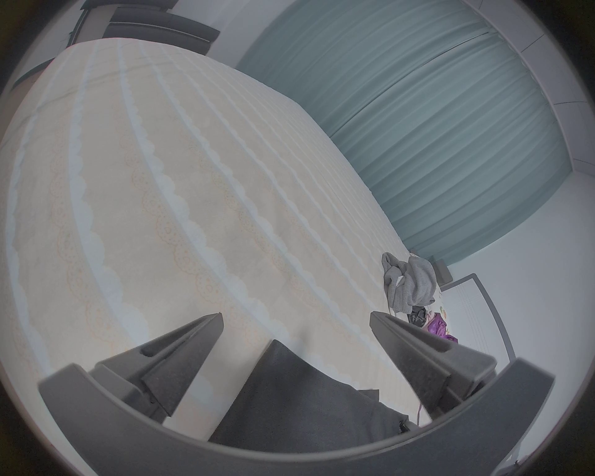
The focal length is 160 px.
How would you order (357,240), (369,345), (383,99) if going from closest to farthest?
(369,345) → (357,240) → (383,99)

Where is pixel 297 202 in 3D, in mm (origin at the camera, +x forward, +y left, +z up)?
(263, -1, 59)

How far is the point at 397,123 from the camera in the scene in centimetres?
101.9

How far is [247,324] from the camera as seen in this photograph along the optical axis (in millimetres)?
119

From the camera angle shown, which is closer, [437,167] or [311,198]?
[311,198]

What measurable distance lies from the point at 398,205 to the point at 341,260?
1.356m

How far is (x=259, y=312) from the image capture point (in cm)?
13.2

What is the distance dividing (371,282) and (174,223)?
1.163 ft

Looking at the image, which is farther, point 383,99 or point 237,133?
point 383,99

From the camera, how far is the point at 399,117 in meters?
0.989

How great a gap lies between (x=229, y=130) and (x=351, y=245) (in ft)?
1.061

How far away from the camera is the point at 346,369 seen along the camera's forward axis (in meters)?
0.161

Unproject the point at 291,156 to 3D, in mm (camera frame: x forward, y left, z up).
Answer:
(343, 12, 187)

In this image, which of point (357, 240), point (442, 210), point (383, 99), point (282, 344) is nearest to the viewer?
point (282, 344)

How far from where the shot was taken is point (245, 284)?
13.6 centimetres

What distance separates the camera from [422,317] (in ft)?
1.367

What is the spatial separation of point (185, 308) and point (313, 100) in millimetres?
1770

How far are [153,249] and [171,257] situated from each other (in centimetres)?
1.5

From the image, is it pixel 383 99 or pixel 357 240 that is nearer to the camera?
pixel 357 240

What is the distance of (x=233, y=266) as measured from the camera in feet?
0.450

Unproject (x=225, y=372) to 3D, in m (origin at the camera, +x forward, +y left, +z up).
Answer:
(0.089, 0.051, -0.096)

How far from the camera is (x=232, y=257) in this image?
14.0 cm

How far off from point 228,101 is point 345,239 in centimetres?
40.4
